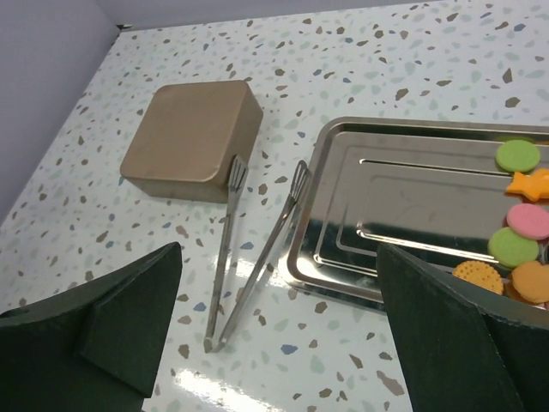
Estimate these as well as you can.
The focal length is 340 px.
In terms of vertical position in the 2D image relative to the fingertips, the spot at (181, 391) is further down.
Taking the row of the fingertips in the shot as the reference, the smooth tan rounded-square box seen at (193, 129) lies above it.
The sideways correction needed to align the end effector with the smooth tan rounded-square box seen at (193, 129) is 13 centimeters to the left.
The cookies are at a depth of 35 centimeters.
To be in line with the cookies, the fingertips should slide 26 centimeters to the right.
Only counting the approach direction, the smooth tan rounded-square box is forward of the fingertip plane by 33 centimeters.
